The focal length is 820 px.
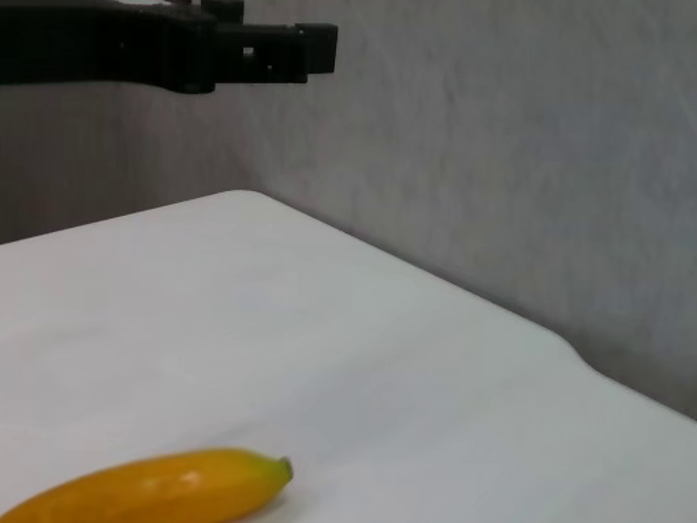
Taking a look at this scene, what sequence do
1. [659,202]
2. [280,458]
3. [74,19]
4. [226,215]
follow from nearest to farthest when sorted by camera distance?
[74,19]
[280,458]
[659,202]
[226,215]

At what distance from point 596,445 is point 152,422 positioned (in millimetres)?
277

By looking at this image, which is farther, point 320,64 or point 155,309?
point 155,309

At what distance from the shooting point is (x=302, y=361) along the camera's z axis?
1.914 ft

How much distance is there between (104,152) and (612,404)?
2.573 ft

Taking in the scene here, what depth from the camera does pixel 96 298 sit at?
2.130ft

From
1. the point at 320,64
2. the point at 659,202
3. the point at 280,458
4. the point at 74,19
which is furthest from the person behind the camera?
the point at 659,202

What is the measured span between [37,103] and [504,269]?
0.824 m

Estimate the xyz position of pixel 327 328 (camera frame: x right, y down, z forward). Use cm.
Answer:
(-1.6, 5.1, 62.7)

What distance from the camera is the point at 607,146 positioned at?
57.8 cm

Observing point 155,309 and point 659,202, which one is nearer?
point 659,202

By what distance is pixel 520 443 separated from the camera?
51.3 centimetres

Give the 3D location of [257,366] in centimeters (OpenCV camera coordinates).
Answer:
(-6.3, 7.3, 57.5)

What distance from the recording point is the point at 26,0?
0.933ft

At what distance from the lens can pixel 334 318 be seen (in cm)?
64.1

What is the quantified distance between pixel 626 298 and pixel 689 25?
0.191 metres

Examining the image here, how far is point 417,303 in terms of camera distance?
671mm

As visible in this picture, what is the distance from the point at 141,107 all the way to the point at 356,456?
650 mm

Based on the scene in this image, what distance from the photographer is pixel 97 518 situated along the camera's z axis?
397 mm

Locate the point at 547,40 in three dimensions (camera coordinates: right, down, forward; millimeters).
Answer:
(141, -157, 591)

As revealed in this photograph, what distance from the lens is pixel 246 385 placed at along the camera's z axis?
0.553 metres

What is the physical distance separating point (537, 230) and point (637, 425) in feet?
0.566

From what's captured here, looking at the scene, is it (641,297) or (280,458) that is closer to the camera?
(280,458)
